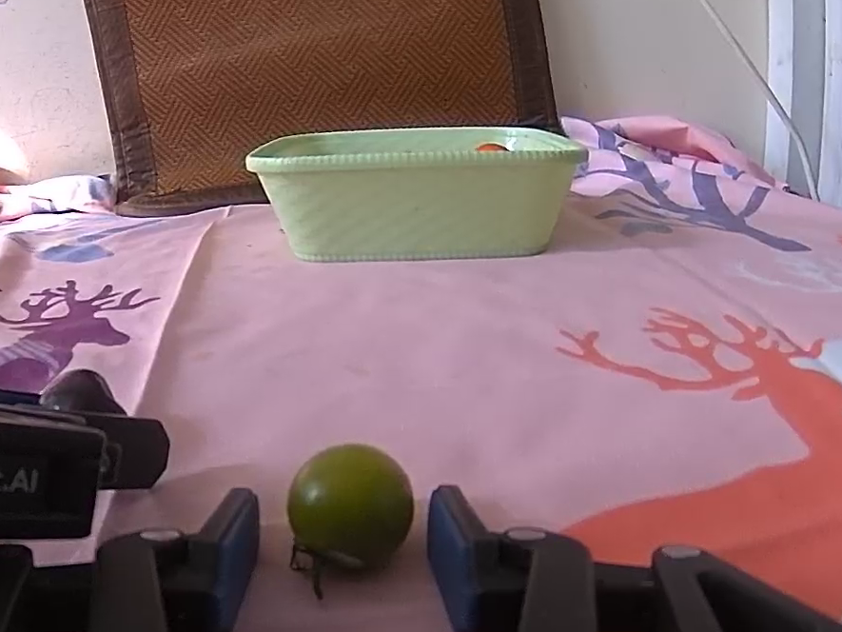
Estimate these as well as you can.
- For a two-finger grasp, how wide is the green fruit?
- Somewhere near 2.6 cm.
